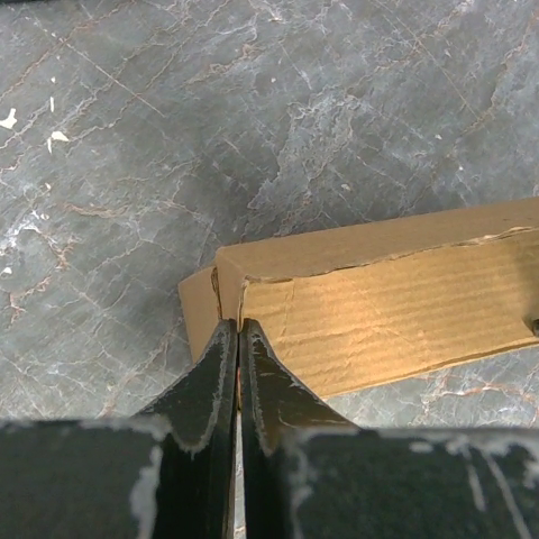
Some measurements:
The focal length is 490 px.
How far left/right must the TCP travel to sit in line with the box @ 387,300? Round it.
Compared with the fingertips, the box sits off to the side by 0.05 m to the right.

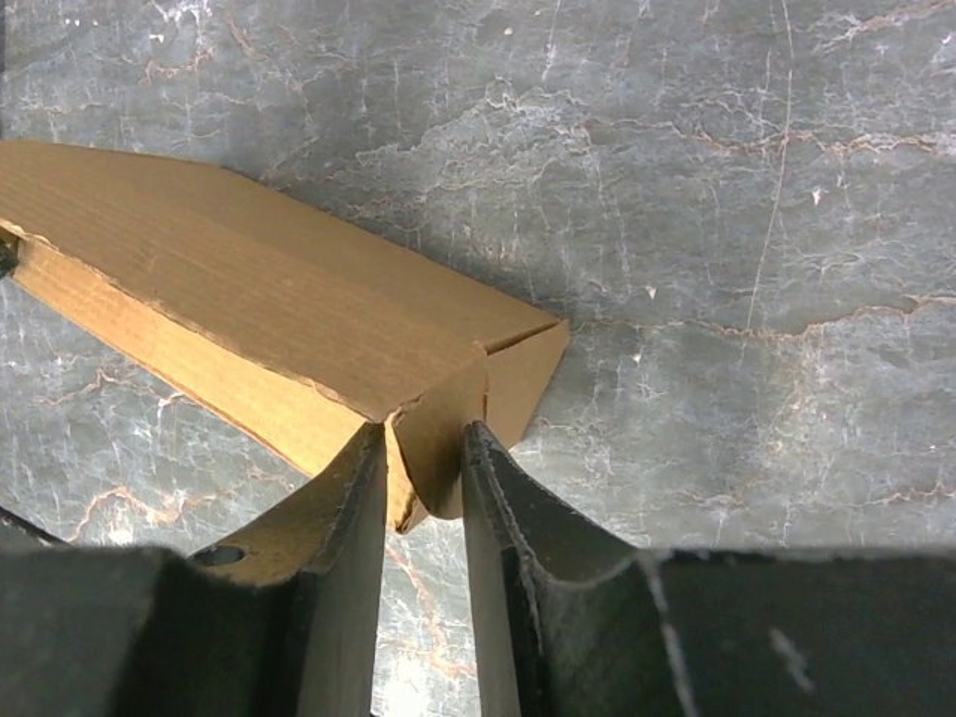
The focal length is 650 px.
How far left/right must the TCP travel to sit in line with the box @ 303,324? Round it.
Compared with the fingertips, the box @ 303,324 sits off to the side by 0.03 m to the left.

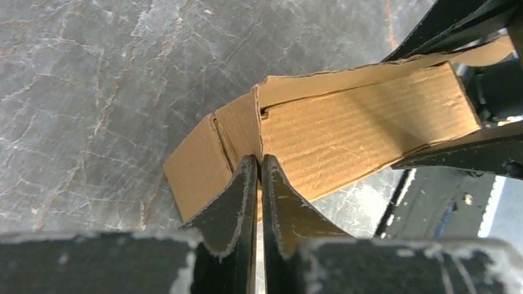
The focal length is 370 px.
How far left/right must the TCP travel to sit in line with the box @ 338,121? Round it.
Compared with the fingertips, the box sits off to the side by 0.04 m to the right.

